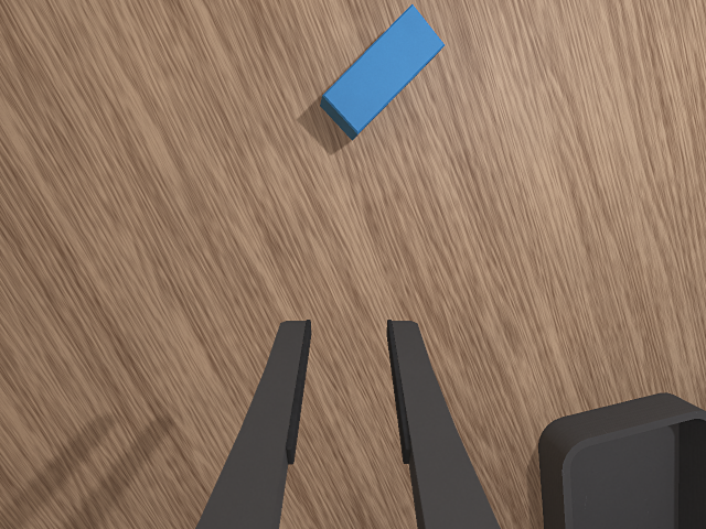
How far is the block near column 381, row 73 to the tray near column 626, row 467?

356 mm

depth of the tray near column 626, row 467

300 mm

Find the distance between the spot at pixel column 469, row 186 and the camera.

247 mm

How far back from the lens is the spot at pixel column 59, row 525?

243 mm

